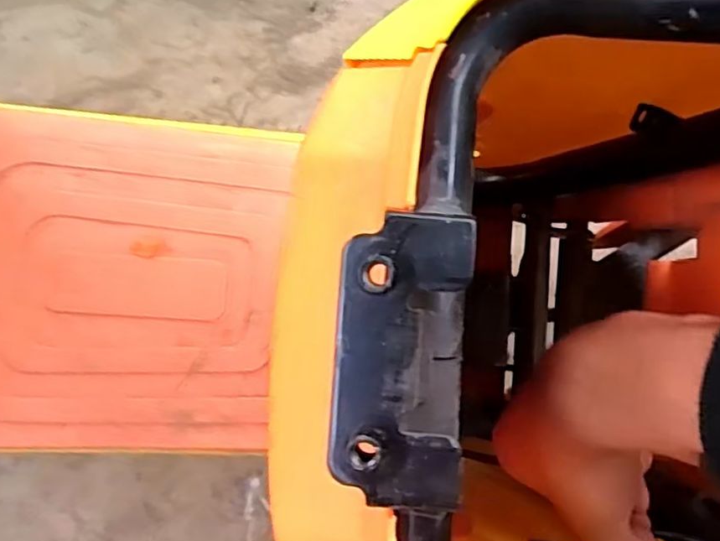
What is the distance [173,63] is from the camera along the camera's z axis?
0.926 metres

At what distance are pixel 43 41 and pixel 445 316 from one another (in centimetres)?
99.7

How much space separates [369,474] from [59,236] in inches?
17.64

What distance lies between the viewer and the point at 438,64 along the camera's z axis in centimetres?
16.7

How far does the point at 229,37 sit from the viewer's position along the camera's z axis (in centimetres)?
91.8

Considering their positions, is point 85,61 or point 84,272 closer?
point 84,272

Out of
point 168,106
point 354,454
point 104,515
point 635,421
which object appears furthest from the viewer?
point 168,106

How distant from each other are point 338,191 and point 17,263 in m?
0.431

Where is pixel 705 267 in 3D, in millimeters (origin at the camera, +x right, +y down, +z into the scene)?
(241, -1, 409)

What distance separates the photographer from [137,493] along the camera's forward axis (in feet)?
2.332

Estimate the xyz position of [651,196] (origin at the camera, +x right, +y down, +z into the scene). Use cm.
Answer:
(22.0, -5.5, 44.5)

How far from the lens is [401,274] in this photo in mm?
162

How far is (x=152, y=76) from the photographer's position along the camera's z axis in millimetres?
931

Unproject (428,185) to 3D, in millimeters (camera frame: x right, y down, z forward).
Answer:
(20, -24, 175)

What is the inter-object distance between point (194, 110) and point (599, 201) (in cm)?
61.1

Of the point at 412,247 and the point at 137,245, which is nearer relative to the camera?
the point at 412,247

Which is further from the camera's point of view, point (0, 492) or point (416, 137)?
point (0, 492)

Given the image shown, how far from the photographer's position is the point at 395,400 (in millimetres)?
162

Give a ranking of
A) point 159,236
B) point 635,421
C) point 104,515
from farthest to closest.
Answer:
point 104,515 → point 159,236 → point 635,421

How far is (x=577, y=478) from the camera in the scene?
0.790 feet

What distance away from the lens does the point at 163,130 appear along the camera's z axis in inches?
22.21

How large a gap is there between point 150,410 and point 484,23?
44.5cm

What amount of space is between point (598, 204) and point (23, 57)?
860 millimetres
